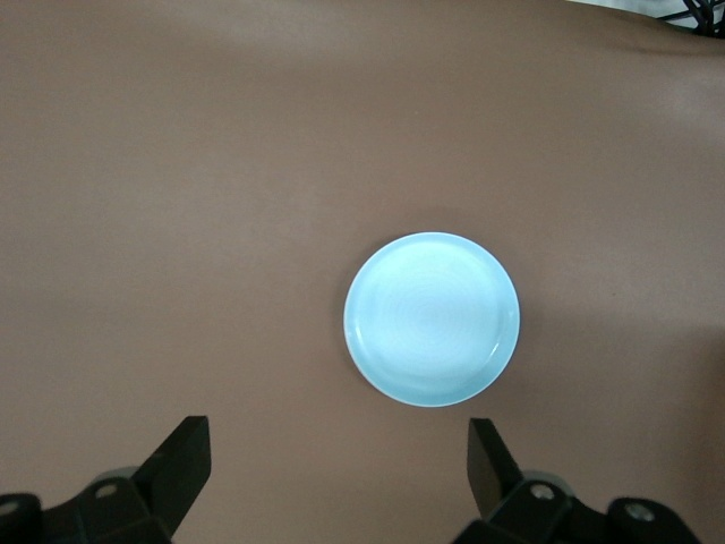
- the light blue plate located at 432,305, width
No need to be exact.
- 19 cm
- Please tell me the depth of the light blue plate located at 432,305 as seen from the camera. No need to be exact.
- 48 cm
